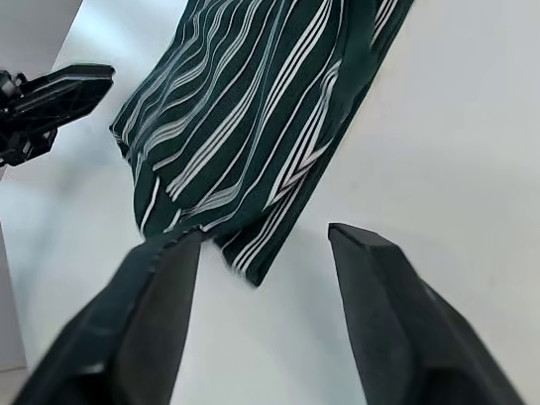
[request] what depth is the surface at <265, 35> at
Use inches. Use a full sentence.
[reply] The surface at <265, 35> is at a depth of 8.0 inches.
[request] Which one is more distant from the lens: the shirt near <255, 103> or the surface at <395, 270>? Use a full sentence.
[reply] In terms of distance to the camera, between the shirt near <255, 103> and the surface at <395, 270> the larger belongs to the shirt near <255, 103>.
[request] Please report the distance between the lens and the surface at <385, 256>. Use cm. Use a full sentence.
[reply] In this image, the depth of the surface at <385, 256> is roughly 7.0 centimetres.
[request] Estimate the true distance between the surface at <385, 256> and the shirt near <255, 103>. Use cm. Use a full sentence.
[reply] The real-world distance between the surface at <385, 256> and the shirt near <255, 103> is approximately 14.4 centimetres.
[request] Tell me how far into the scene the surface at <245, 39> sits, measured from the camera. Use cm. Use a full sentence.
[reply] Seen from the camera, the surface at <245, 39> lies at a depth of 21.7 centimetres.
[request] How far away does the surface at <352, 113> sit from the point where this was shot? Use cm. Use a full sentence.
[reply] Measured from the camera, the surface at <352, 113> is 14.4 centimetres away.
